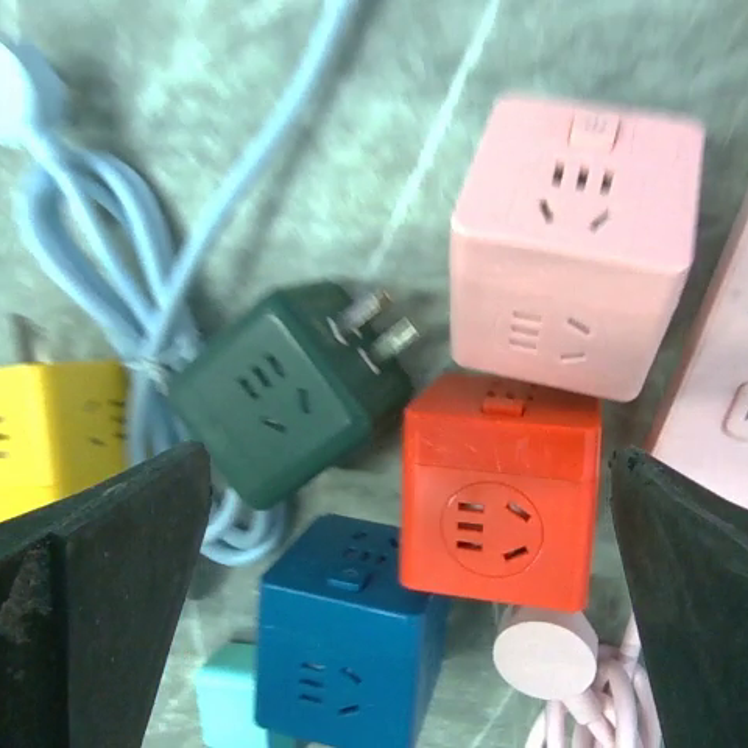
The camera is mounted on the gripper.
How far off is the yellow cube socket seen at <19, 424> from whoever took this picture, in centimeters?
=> 23.4
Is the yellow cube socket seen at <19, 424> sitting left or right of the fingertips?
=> left
